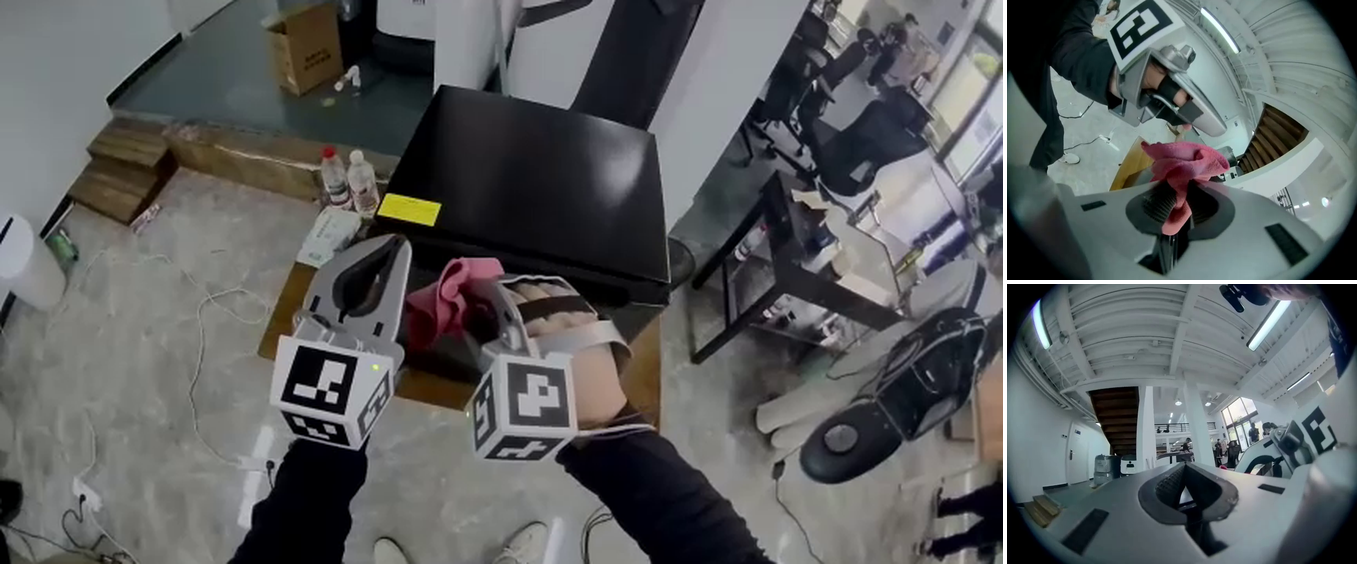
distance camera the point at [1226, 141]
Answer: It's roughly 12.8 ft from the lens.
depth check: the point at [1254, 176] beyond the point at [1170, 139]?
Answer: no
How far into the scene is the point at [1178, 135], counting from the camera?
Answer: Around 8.8 ft.
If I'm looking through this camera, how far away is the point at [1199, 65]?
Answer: 7.2 ft from the camera.
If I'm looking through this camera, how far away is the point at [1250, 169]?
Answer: Close to 7.1 ft.
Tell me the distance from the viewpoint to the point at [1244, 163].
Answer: That's 8.1 ft.
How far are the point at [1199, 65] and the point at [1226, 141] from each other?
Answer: It's about 11.7 ft.
